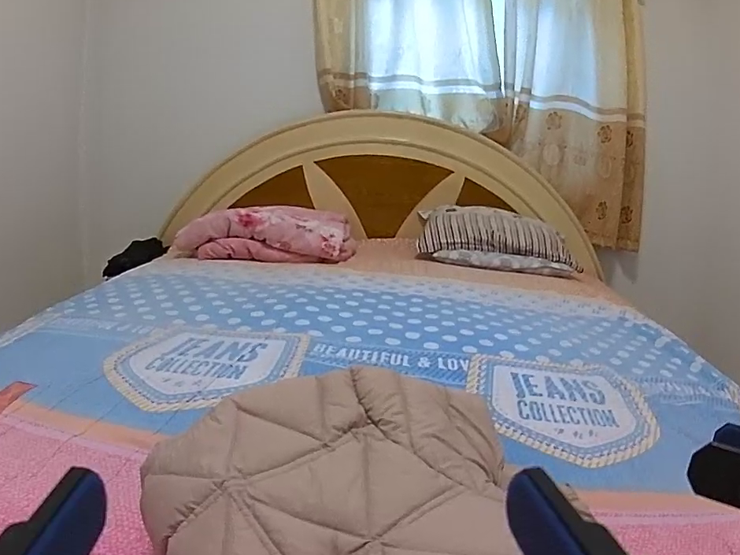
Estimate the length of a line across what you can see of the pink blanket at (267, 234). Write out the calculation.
True size ~ 55.9 cm
Endpoints: (177, 234), (349, 234)
Size in pixels = 349 - 177 = 172 px
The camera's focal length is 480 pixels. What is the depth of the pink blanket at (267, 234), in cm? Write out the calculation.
Depth = focal length * true size / size in pixels = 480 * 55.9 / 172 = 156.0 cm
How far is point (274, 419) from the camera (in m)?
0.34
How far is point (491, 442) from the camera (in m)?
0.35
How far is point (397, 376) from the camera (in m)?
0.37
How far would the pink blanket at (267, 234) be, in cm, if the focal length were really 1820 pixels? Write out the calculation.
Depth = focal length * true size / size in pixels = 1820 * 55.9 / 172 = 591.5 cm
